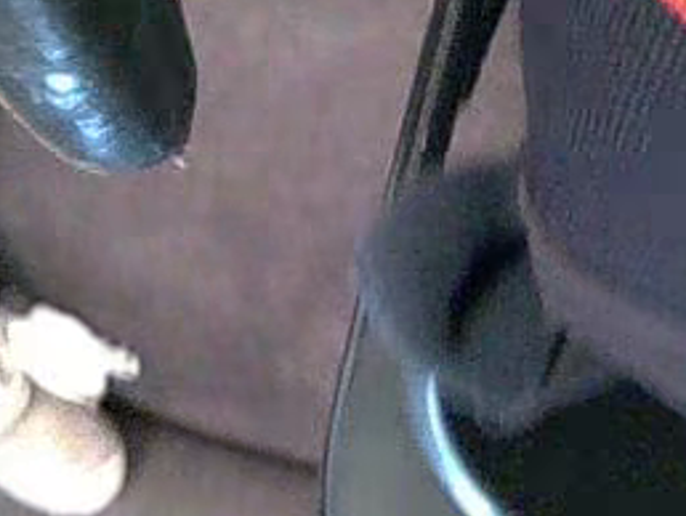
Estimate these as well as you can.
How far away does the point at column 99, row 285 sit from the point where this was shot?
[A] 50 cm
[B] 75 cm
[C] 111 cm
B
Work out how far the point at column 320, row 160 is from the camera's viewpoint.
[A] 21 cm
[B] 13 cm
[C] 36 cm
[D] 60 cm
D
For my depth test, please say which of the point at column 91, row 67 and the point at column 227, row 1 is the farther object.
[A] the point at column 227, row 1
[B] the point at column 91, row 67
A
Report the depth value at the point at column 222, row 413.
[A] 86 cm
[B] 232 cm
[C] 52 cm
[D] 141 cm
A
